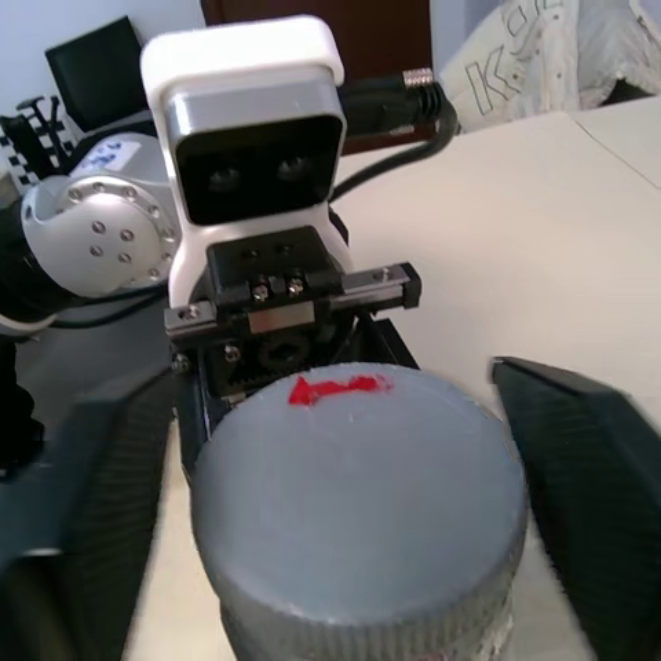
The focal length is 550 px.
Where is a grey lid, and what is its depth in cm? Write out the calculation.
Location: (361, 517)
Endpoints: (193, 511), (525, 511)
Span in pixels = 525 - 193 = 332 px
Physical span ≈ 4.5 cm
Distance = focal length · physical span / span in pixels = 550 · 4.5 / 332 = 7.5 cm
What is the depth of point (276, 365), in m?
0.155
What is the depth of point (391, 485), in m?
0.074
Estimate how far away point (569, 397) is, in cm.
7.9
